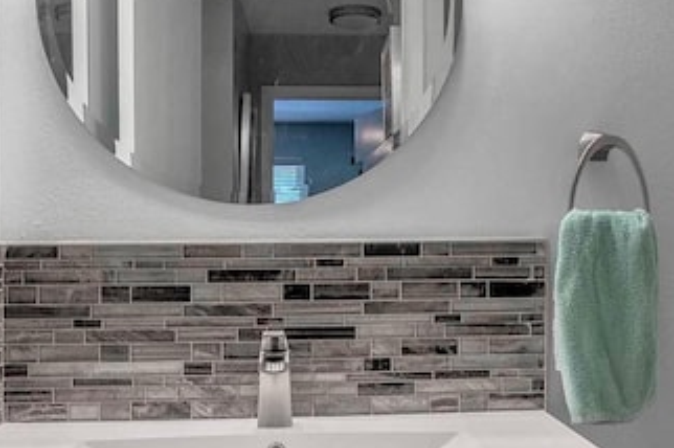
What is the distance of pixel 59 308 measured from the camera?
1617mm

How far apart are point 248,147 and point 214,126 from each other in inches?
2.8

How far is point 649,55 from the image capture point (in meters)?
1.69

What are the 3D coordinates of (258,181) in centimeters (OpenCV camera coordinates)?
(-13, -7, 164)

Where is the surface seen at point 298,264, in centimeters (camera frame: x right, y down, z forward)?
(-7, 7, 163)

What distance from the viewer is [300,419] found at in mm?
1609

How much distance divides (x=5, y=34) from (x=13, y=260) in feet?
1.26

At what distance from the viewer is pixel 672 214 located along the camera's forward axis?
5.51ft

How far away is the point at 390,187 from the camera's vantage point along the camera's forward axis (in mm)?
1657

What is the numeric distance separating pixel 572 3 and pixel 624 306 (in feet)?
1.78

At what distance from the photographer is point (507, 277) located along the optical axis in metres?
1.65

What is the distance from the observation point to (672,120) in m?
1.69

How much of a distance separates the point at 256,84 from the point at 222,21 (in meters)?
0.12

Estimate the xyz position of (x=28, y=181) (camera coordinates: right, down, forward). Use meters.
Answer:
(-0.53, -0.07, 1.63)

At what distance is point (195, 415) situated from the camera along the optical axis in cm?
162

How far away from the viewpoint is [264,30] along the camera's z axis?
1.67 meters

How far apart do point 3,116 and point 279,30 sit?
1.62 ft

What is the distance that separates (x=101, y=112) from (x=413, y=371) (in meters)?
0.69
